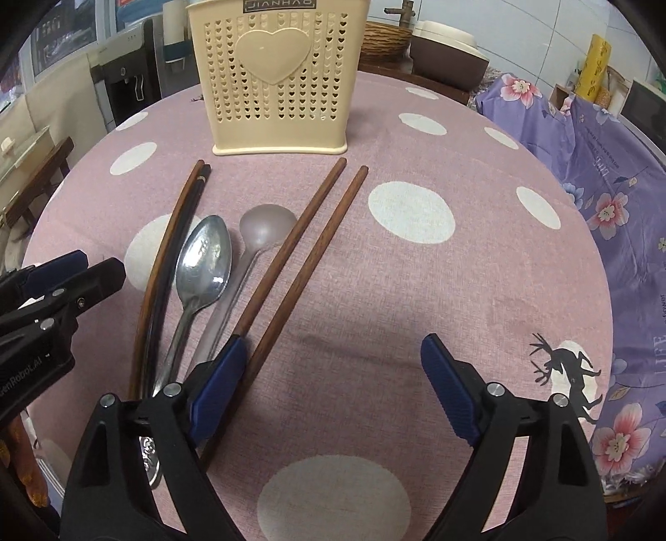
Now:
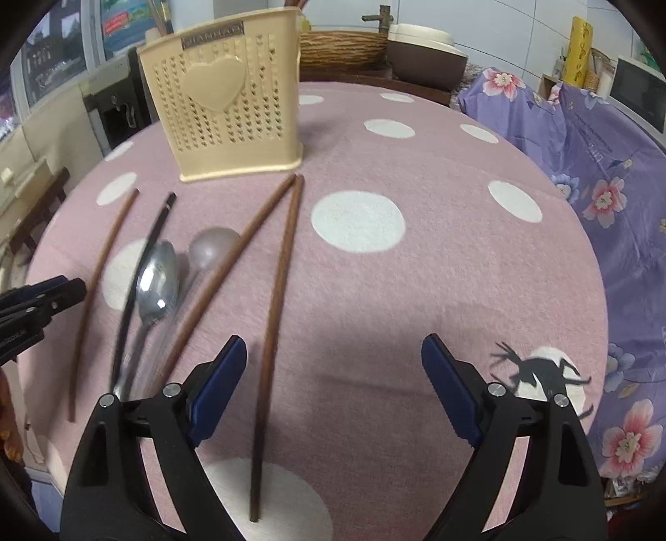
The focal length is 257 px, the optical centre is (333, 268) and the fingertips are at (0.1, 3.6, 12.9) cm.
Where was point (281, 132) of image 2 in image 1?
[334, 115]
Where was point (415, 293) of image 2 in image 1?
[470, 285]
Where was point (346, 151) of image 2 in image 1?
[389, 142]
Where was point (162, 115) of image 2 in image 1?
[204, 81]
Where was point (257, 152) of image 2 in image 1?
[306, 131]
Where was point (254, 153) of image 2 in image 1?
[302, 132]
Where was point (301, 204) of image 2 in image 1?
[357, 190]
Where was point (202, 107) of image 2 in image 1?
[255, 76]
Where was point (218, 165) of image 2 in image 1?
[261, 141]
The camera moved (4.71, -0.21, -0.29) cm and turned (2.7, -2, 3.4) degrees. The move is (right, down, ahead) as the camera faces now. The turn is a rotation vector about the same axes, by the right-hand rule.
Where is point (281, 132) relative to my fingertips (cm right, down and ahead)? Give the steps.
Match in image 1: (334, 115)
Lens distortion: too large to triangulate
Depth ≈ 20.1 cm
Right of the camera ≈ -4.6 cm
Down from the camera ≈ -12.0 cm
From the fingertips = (right, down, depth) - fingertips = (-4.6, -12.0, 20.1) - (0.1, 3.6, 12.9) = (-4.7, -15.6, 7.2) cm
Would closing now pinch that exact spot? no
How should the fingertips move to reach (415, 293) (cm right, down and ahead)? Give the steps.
Match in image 1: (470, 285)
Lens distortion: too large to triangulate
Depth ≈ 15.1 cm
Right of the camera ≈ 5.0 cm
Down from the camera ≈ 1.5 cm
From the fingertips = (right, down, depth) - fingertips = (5.0, 1.5, 15.1) - (0.1, 3.6, 12.9) = (4.9, -2.1, 2.2) cm
Would closing now pinch that exact spot? no
